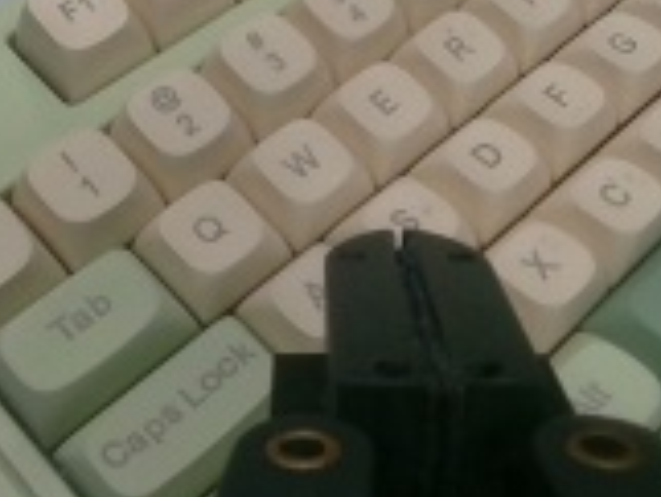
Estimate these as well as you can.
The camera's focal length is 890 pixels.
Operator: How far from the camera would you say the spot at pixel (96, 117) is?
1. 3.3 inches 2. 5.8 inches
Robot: 2
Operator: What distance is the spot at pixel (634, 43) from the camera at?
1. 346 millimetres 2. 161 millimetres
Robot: 2
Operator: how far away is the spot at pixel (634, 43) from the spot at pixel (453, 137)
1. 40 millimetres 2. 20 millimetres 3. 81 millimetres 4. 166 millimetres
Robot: 1
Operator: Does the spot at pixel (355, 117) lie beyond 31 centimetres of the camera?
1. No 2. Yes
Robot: 1
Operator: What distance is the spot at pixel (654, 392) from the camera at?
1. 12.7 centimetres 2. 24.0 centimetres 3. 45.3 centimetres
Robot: 1
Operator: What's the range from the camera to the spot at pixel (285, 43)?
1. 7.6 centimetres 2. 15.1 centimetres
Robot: 2
